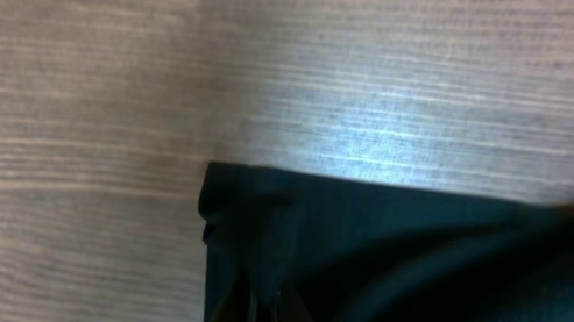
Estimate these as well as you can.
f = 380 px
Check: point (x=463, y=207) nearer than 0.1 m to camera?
no

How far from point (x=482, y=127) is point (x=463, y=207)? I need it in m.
0.038

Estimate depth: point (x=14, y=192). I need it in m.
0.170

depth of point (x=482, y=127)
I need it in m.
0.180

